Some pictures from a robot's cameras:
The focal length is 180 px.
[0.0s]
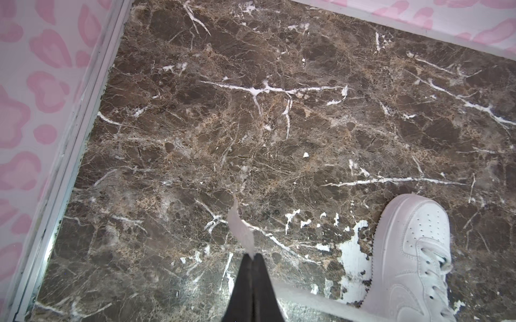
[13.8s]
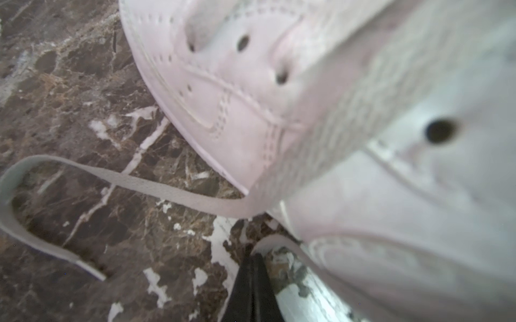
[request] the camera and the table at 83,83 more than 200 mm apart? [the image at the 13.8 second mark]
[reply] No.
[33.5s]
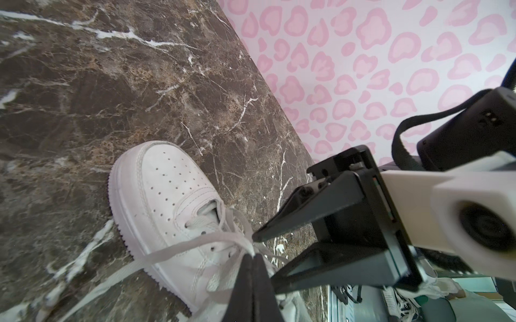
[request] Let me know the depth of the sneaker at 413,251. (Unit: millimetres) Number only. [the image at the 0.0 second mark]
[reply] 268
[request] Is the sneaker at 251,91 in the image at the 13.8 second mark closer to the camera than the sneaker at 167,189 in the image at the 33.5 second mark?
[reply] Yes.
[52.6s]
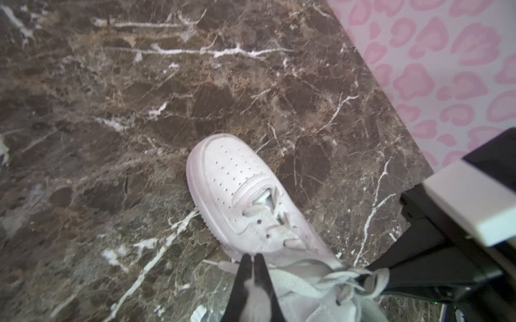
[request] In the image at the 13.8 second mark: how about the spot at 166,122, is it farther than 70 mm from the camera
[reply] Yes.
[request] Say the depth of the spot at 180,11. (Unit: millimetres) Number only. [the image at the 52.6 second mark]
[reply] 279
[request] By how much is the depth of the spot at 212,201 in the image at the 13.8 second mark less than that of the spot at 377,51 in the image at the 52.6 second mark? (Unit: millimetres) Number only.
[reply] 413
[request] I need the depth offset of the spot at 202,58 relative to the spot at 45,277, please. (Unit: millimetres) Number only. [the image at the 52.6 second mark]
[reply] 126
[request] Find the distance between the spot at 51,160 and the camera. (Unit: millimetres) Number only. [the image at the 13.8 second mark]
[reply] 112
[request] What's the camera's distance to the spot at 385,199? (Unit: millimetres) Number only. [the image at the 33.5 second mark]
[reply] 130
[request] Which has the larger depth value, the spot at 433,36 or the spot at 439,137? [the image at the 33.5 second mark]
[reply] spot at 433,36
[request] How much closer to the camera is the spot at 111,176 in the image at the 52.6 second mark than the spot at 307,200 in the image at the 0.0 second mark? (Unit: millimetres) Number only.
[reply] 131
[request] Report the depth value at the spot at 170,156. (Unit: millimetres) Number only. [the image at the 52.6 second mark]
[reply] 214
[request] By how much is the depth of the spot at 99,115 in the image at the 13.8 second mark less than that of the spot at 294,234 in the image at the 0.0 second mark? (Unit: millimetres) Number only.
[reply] 186
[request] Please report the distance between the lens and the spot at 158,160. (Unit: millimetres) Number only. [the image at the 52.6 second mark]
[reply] 207
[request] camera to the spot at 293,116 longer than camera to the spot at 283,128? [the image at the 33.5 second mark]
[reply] Yes.
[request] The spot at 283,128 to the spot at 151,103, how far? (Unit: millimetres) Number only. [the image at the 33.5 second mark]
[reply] 406
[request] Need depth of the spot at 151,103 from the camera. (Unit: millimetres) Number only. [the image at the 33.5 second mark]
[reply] 240
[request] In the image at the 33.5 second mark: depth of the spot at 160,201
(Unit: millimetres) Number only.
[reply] 148
